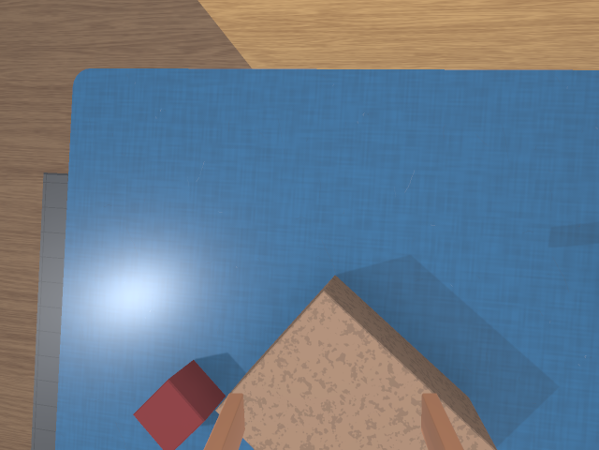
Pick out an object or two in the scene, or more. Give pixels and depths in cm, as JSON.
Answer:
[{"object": "block", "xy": [180, 406], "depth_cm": 30.0}, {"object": "box", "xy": [347, 384], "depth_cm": 24.3}]

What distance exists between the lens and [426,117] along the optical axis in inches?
11.91

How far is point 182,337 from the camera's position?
347 mm

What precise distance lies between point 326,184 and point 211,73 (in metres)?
0.145

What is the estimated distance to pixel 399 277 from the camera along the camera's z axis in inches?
12.13

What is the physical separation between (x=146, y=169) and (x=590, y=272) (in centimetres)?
38.6

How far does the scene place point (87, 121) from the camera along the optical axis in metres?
0.364

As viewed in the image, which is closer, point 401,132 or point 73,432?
point 401,132

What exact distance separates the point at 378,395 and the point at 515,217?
0.576ft

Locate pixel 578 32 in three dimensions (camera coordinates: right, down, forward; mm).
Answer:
(519, -357, 662)

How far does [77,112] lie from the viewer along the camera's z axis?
366 mm

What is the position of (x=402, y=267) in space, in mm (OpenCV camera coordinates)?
(87, 36, 307)

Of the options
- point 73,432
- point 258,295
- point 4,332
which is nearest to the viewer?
point 258,295

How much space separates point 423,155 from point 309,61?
0.677m

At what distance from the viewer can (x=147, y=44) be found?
124.1cm

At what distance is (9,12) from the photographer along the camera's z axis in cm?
134.1

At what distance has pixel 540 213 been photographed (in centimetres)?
28.6

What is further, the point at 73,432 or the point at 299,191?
the point at 73,432
